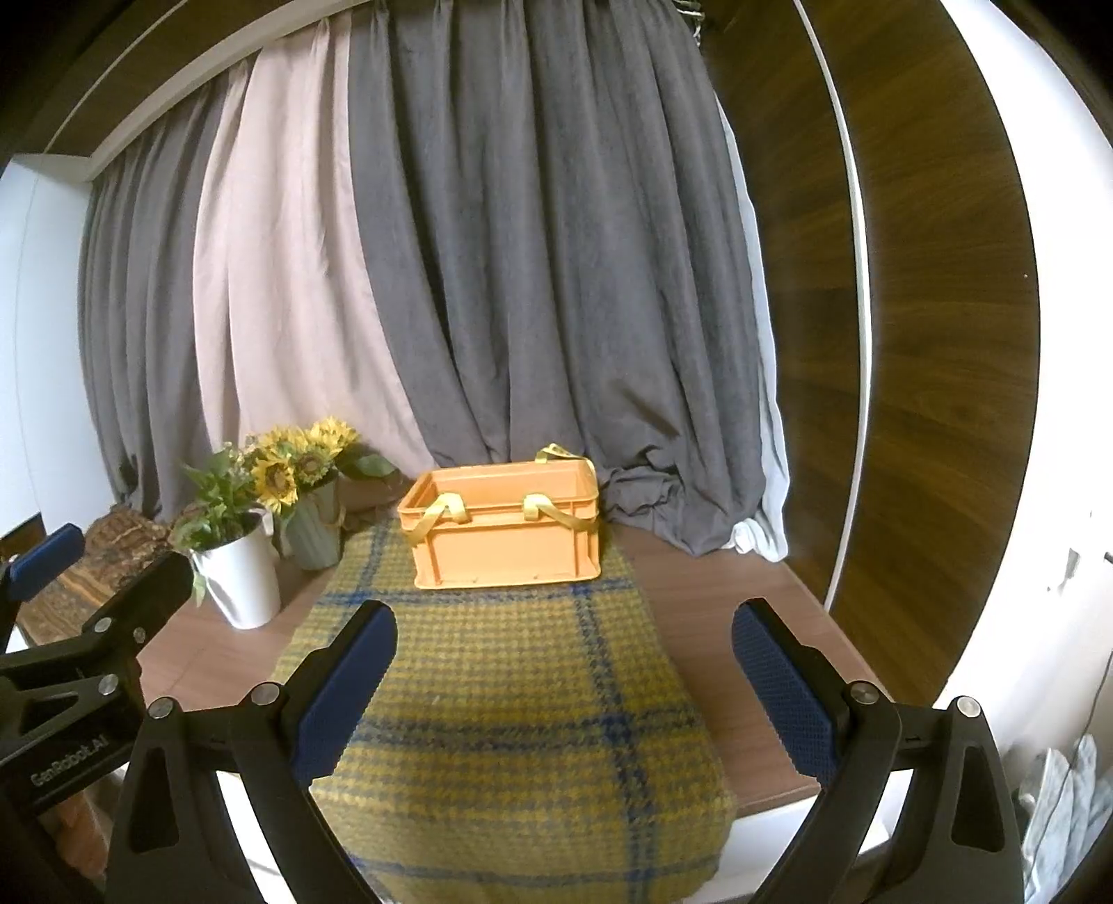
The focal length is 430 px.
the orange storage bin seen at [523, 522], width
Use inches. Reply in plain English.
The orange storage bin seen at [523, 522] is approximately 11.2in in width.
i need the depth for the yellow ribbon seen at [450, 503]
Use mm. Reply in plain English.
The yellow ribbon seen at [450, 503] is at a depth of 582mm.
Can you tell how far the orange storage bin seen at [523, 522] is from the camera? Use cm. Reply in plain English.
From where the picture was taken, the orange storage bin seen at [523, 522] is about 59.8cm away.
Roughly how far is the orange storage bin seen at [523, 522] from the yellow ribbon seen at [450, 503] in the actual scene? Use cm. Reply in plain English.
The vector from the orange storage bin seen at [523, 522] to the yellow ribbon seen at [450, 503] has a length of 10.6cm.
